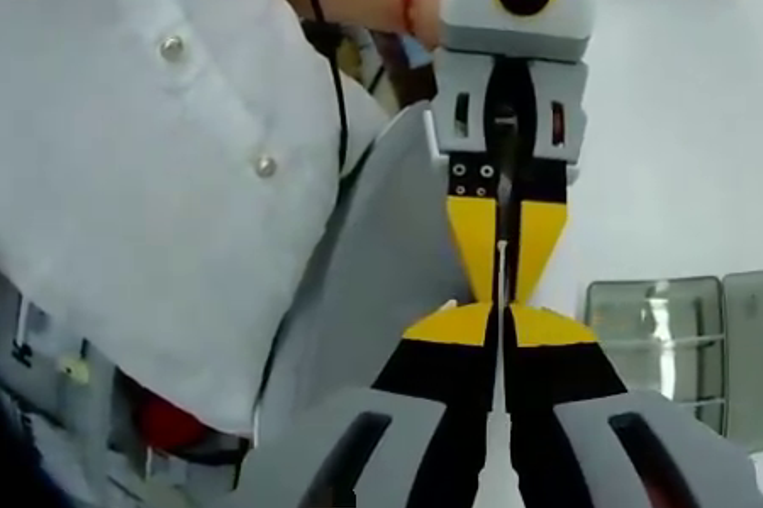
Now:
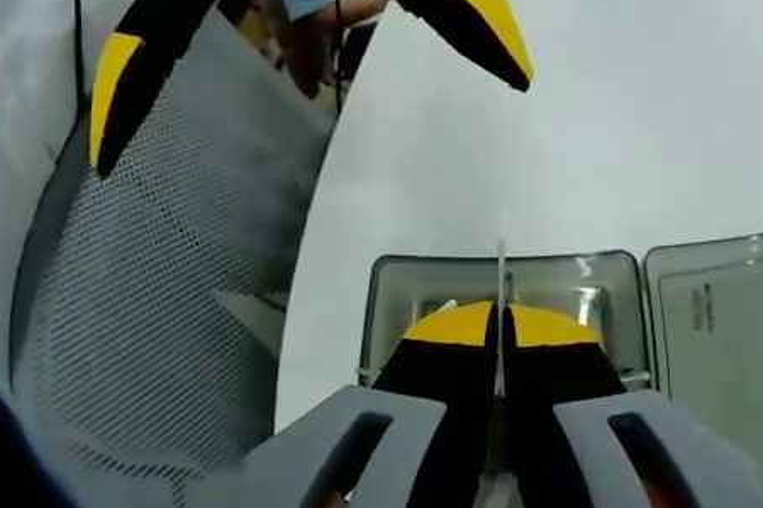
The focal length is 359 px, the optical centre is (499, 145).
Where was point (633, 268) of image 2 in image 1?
[717, 287]
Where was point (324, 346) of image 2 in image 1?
hidden
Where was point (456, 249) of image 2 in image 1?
[616, 276]
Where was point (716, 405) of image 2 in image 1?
[755, 362]
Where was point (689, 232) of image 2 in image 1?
[746, 266]
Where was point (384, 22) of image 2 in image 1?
hidden
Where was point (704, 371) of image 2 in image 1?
[749, 342]
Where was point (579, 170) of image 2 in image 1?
[685, 227]
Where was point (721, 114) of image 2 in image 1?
out of view
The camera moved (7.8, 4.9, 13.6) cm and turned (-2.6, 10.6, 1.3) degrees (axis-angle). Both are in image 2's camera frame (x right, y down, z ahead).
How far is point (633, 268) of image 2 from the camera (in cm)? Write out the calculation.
Same point in image 1: (717, 287)
Lens distortion: too large to triangulate
Estimated depth ≈ 13.8 cm
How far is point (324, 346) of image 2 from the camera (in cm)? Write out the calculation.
Same point in image 1: hidden, so can't triangulate
Estimated depth ≈ 16.3 cm
